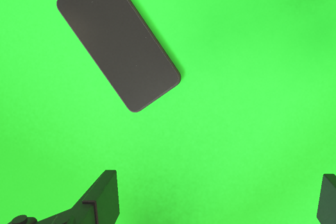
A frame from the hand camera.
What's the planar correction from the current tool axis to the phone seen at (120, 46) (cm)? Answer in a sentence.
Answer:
To point right at the phone seen at (120, 46), I need to shift 10 centimeters to the left and 7 centimeters up.
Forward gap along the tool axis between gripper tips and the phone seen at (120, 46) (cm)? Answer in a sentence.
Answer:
In the pointing direction, the distance still to close between the jaws and the phone seen at (120, 46) is 17 centimeters.
